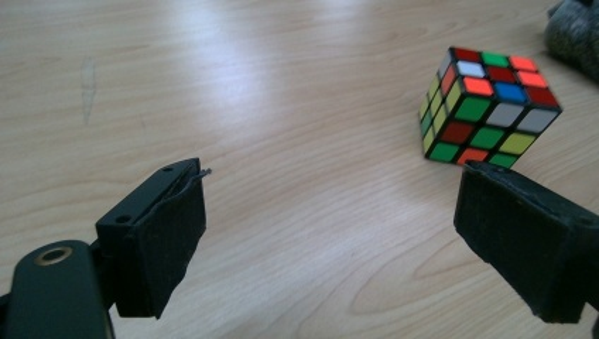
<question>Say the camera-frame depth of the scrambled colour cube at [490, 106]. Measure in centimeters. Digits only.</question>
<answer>17.4</answer>
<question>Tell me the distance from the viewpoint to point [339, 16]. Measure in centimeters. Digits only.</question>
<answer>35.6</answer>
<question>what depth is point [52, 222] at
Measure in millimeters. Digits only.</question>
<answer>164</answer>
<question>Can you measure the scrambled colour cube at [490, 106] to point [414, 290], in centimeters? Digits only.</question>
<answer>11.1</answer>
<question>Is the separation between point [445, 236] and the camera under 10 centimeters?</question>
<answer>No</answer>
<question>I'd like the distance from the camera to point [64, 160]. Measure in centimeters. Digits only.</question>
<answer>19.2</answer>
